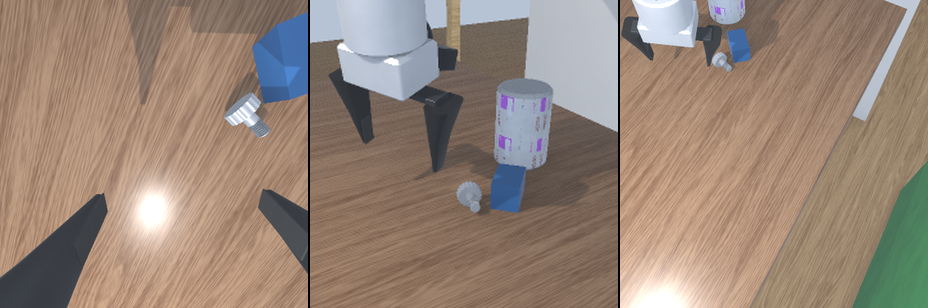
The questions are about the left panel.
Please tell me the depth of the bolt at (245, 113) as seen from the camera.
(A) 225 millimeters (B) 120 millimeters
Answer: (B) 120 millimeters
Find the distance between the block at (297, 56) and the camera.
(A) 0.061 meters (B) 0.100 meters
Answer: (B) 0.100 meters
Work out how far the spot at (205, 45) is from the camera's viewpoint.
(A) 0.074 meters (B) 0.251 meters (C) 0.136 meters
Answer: (C) 0.136 meters
